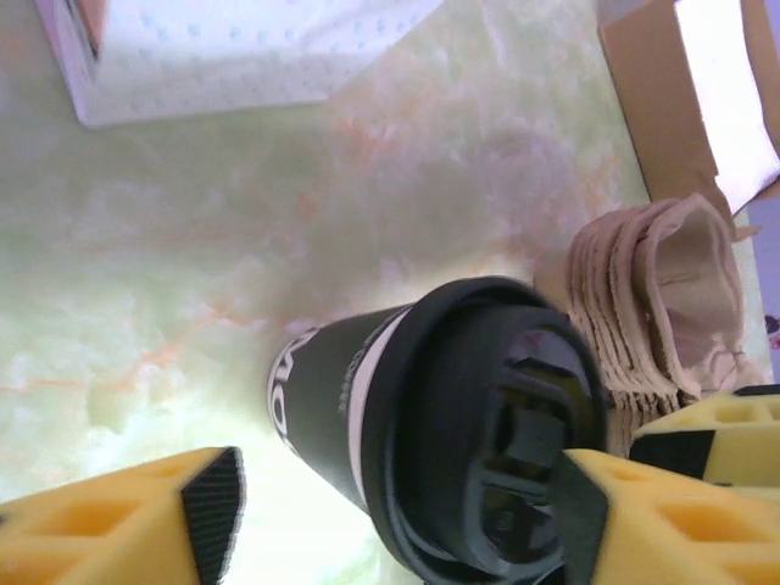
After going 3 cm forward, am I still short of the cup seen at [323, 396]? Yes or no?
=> yes
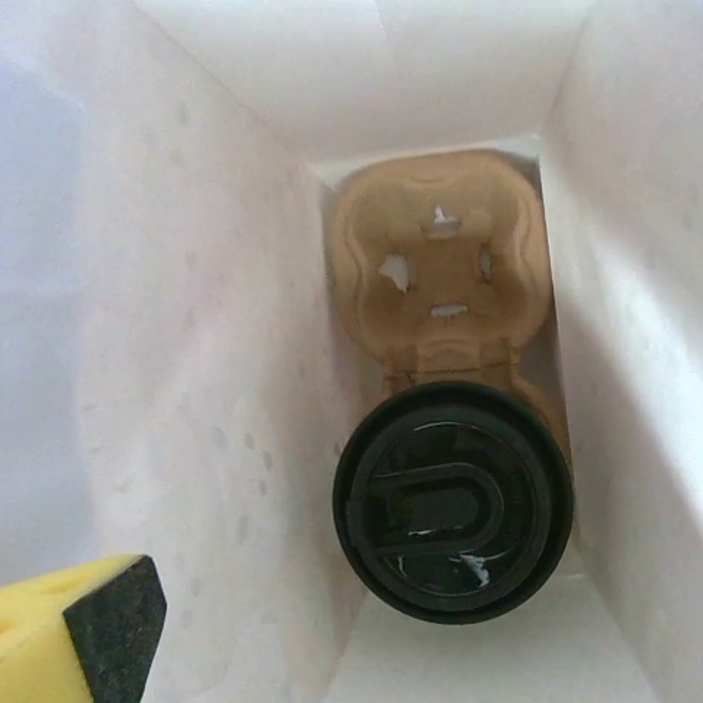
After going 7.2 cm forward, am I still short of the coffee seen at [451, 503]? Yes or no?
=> yes
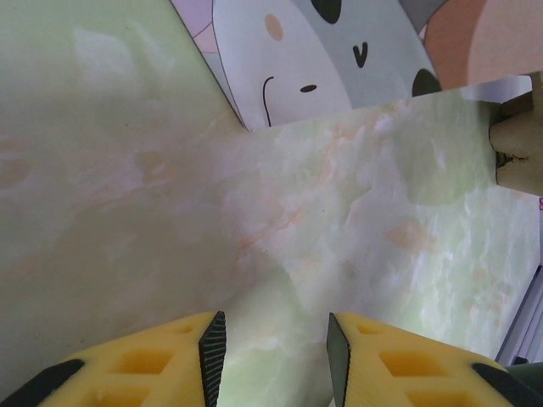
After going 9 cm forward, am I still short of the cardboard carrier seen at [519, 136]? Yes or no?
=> yes
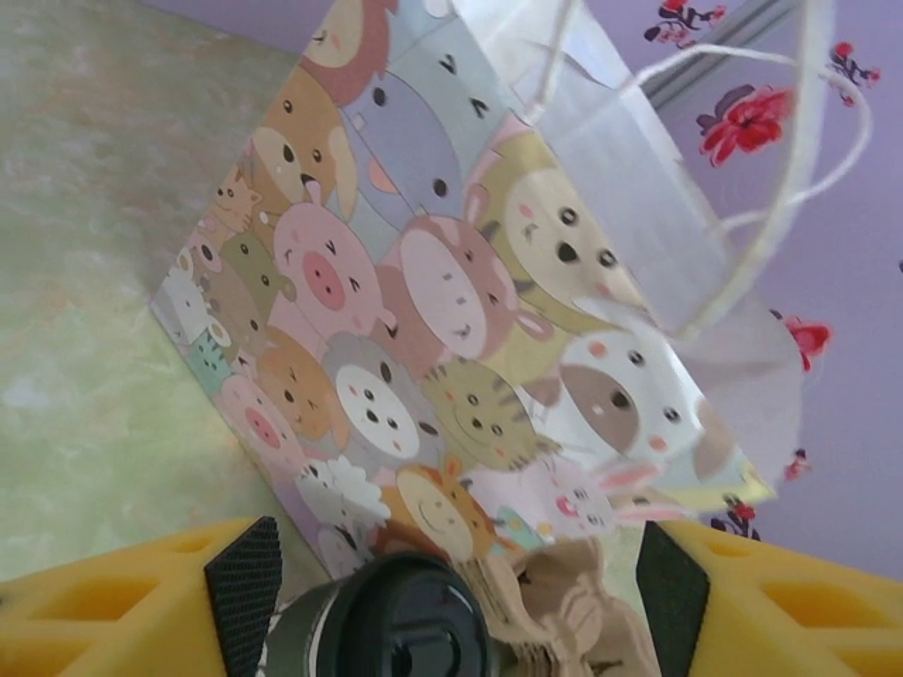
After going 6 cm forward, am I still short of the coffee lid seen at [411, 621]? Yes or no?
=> yes
